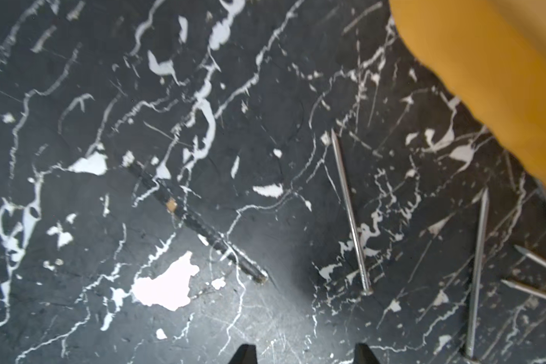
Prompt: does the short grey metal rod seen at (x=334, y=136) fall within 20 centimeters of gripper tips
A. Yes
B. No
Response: A. Yes

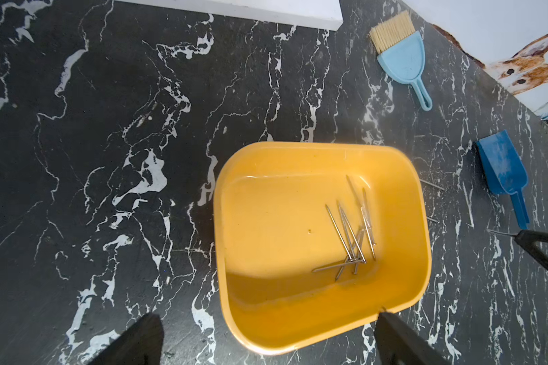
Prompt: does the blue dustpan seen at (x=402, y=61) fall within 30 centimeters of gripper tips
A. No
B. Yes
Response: A. No

